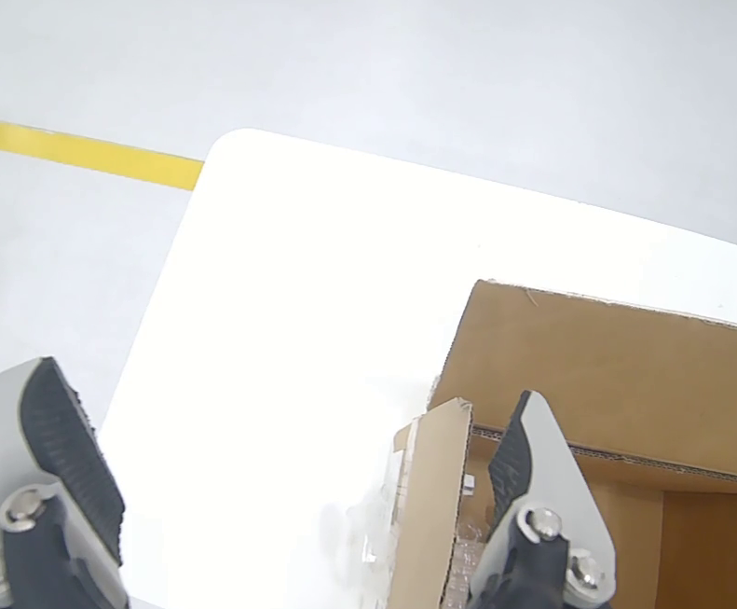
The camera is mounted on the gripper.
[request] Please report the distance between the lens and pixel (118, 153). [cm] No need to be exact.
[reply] 62 centimeters.
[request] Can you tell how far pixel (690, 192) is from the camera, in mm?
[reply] 710 millimeters.
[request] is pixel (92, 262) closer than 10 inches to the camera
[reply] No.
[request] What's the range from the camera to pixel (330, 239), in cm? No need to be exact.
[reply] 57 centimeters.
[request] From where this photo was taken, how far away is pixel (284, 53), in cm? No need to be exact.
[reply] 73 centimeters.
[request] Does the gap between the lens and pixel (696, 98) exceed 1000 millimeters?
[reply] No.
